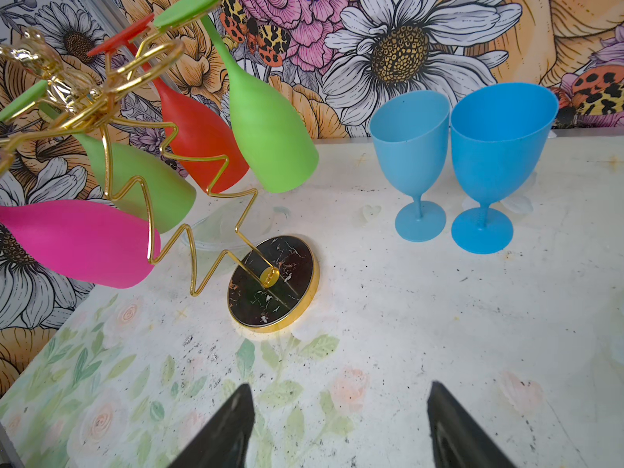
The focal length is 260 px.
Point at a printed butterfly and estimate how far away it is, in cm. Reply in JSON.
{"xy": [600, 96], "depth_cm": 38.1}
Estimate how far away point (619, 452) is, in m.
0.22
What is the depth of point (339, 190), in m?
0.50
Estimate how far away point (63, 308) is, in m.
0.60
